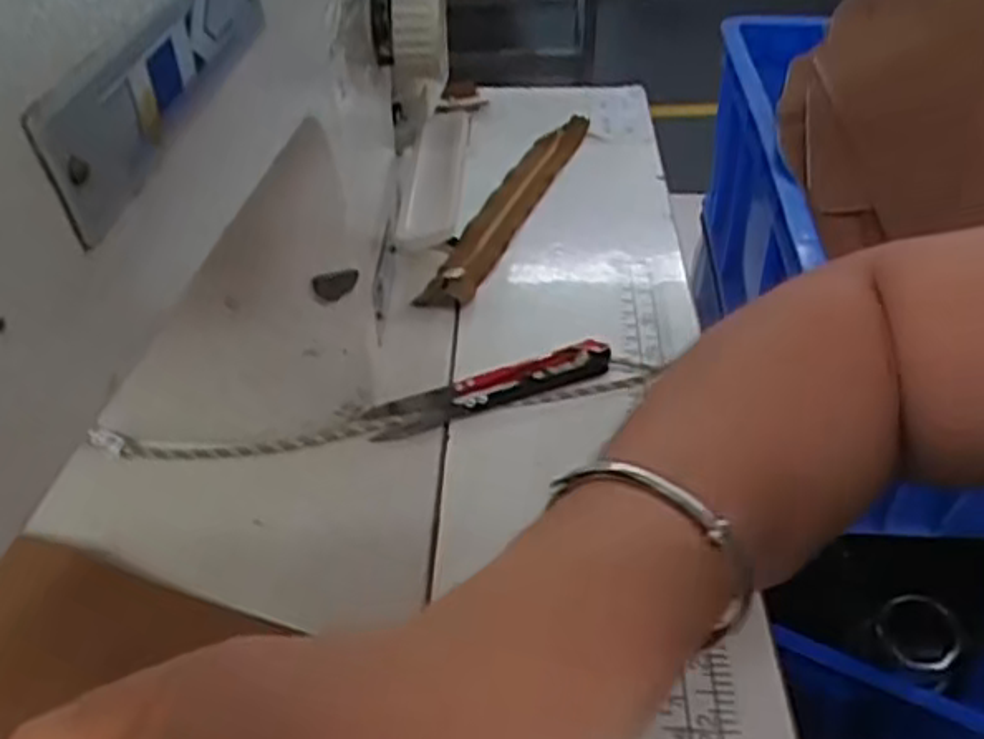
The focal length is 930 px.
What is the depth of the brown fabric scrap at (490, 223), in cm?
52.4
